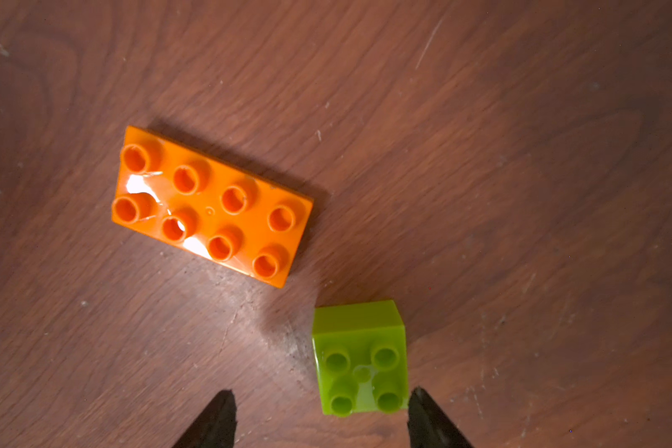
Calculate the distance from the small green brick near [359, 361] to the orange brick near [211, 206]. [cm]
7.3 centimeters
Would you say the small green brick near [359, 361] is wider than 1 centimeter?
yes
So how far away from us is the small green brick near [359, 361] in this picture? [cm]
9.9 centimeters
